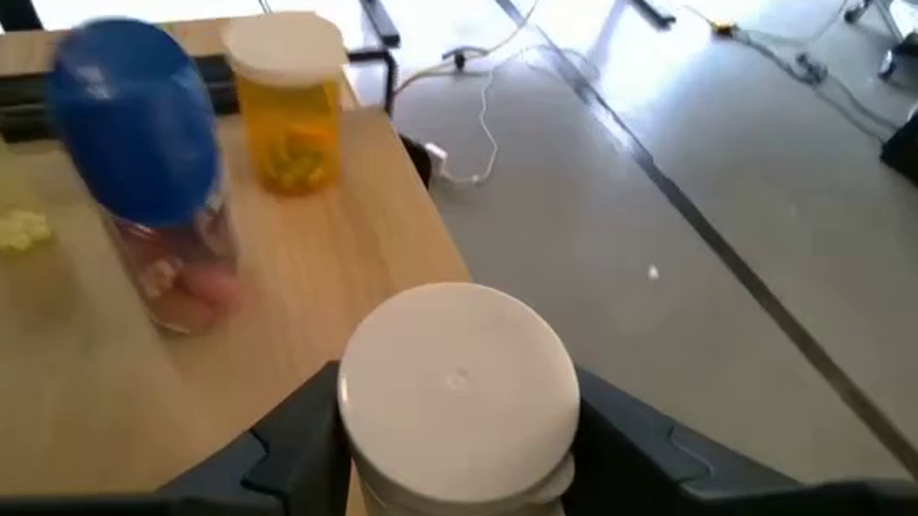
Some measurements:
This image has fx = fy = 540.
Printing this photo line by line beginning at the top, would the white lid start printing later than the orange bottle near (x=291, y=100)? Answer in JSON.
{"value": "yes"}
After releasing the blue-lidded jar, which way in the camera image should the wrist move to get to the orange bottle near (x=291, y=100), left or right? Answer in JSON.
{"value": "right"}
To approach the blue-lidded jar from the side facing the orange bottle near (x=291, y=100), do I come in from the right or left, in the camera view? Answer in JSON.
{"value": "right"}
After mirroring the image left-to-right, which would appear higher, the white lid or the orange bottle near (x=291, y=100)? Answer in JSON.
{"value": "the orange bottle"}
